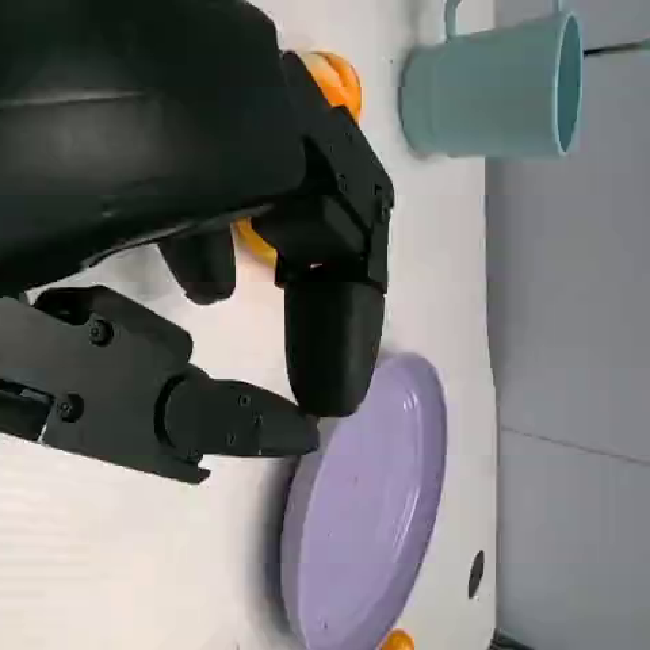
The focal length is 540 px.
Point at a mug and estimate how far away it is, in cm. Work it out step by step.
Pixel: (493, 94)
Edges: (402, 76), (581, 83)
Apparent size = √((581 - 402)² + (83 - 76)²) = 179 px
Actual size ≈ 10.3 cm
Depth = focal length × actual size / apparent size = 540 × 10.3 / 179 = 31.1 cm
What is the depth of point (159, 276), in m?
0.20
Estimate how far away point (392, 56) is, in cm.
32.3
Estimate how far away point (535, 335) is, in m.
0.52
